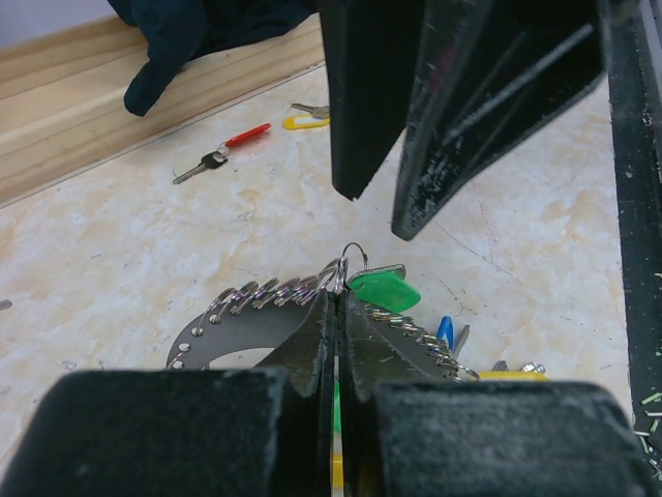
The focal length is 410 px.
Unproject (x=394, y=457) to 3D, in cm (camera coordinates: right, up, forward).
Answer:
(0.4, -1.6, 3.0)

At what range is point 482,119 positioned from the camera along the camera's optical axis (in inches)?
4.61

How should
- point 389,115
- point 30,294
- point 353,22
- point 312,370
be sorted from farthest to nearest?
1. point 30,294
2. point 389,115
3. point 353,22
4. point 312,370

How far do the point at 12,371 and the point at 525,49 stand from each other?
0.318 meters

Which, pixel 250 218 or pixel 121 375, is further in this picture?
pixel 250 218

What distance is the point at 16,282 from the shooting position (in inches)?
11.75

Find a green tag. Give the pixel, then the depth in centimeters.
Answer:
(385,290), 16.7 centimeters

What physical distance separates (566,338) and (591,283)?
0.047 m

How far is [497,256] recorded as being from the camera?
0.903 ft

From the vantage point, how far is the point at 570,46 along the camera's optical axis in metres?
0.106

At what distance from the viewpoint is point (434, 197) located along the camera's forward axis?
0.128 meters

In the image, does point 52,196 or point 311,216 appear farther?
point 52,196

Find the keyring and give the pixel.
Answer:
[259, 297]

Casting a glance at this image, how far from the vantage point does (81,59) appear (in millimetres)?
514

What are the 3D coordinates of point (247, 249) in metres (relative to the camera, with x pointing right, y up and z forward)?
(-0.066, 0.000, 0.300)

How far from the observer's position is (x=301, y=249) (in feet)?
0.968

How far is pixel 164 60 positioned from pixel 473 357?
331 mm

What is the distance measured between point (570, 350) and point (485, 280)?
6.3 cm

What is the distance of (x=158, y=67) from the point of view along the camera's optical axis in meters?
0.337
